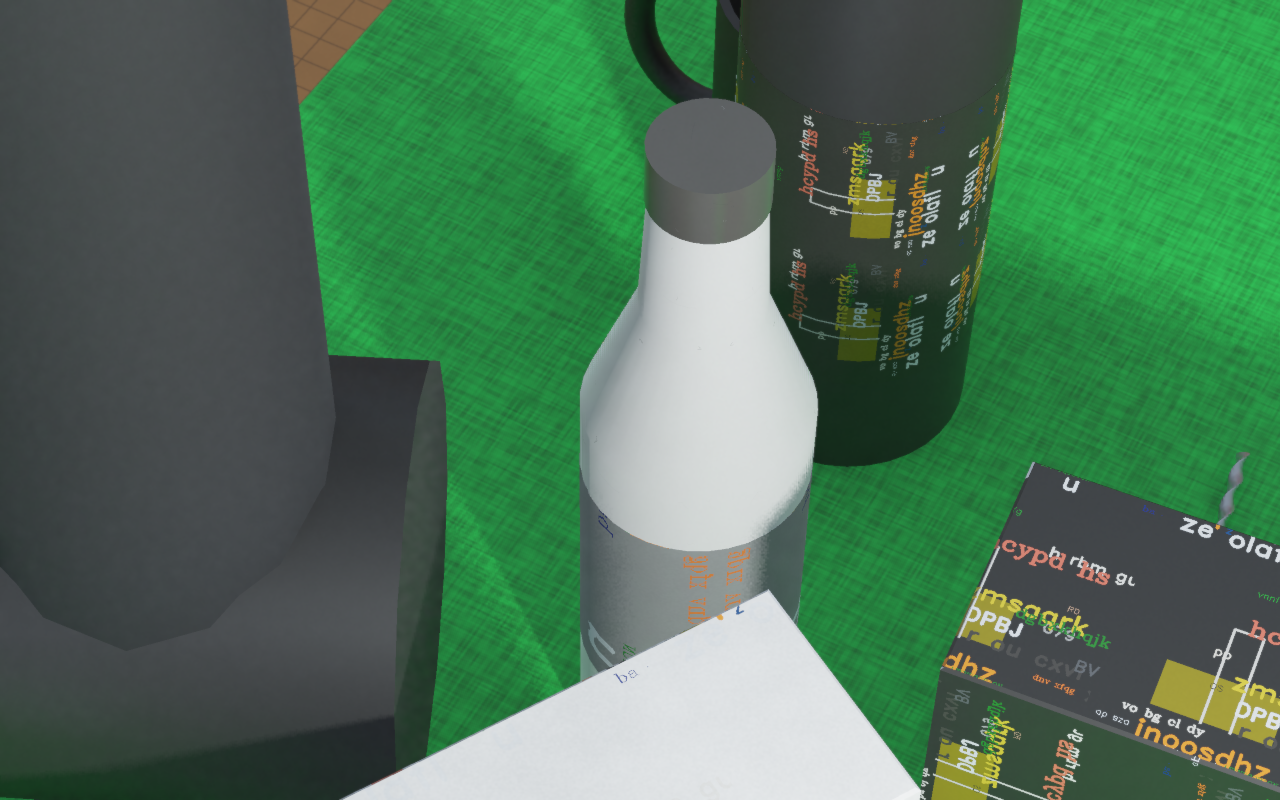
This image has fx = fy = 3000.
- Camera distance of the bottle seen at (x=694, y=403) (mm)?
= 722
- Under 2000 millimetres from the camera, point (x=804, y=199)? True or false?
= True.
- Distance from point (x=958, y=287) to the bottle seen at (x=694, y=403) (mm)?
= 171
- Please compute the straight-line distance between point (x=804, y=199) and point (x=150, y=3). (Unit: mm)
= 376
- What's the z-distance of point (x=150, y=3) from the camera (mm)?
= 475
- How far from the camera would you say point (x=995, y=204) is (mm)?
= 985
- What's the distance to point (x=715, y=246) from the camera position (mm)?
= 687
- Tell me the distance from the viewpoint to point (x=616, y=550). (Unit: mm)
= 767
